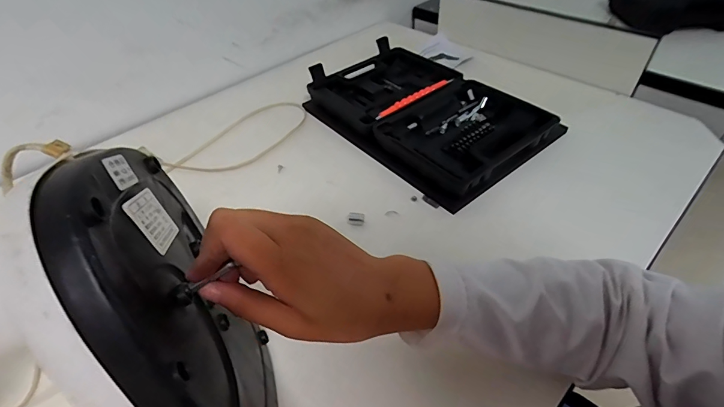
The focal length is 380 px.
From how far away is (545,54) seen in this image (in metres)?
0.670

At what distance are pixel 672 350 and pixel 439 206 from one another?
26.4 cm

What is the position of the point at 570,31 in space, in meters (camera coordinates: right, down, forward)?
(0.348, -0.288, 0.639)

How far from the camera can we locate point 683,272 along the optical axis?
5.069 feet

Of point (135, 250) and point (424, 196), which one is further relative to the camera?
point (424, 196)

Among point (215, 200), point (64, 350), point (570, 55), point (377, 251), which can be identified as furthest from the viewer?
point (570, 55)

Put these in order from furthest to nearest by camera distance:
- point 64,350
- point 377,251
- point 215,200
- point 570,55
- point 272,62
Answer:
point 272,62
point 570,55
point 215,200
point 377,251
point 64,350

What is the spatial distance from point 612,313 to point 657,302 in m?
0.029

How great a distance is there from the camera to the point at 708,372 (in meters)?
0.231

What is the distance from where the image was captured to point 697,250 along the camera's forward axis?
1.478 m

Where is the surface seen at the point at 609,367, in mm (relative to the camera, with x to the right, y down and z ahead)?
(182, 120, 280)

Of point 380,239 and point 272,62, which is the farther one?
point 272,62

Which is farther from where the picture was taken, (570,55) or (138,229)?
(570,55)

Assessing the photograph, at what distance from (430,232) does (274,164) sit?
24.6 cm

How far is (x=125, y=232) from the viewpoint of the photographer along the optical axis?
0.645 feet

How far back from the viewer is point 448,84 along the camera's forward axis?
2.013 ft

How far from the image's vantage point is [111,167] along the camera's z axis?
21.3cm

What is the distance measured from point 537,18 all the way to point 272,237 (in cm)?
70.5

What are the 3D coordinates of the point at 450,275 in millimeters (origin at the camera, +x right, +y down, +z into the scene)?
(61, 49, 261)

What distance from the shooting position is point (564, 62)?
664 mm

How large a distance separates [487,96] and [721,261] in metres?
1.561

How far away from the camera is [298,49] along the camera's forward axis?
0.774 m

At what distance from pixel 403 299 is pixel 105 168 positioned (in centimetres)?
18.5
